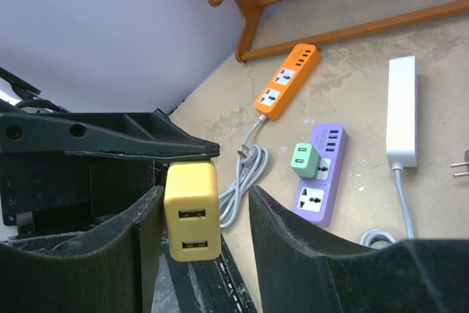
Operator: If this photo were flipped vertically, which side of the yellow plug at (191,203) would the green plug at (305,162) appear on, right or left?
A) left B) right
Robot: B) right
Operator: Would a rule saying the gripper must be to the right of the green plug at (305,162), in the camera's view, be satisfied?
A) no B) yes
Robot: A) no
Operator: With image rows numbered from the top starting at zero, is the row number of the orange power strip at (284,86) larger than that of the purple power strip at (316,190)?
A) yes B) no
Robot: B) no
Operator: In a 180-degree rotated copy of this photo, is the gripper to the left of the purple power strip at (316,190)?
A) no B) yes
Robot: A) no
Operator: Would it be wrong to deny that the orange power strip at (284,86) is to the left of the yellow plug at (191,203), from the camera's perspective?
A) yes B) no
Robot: B) no
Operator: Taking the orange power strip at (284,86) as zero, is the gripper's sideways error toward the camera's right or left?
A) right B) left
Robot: B) left
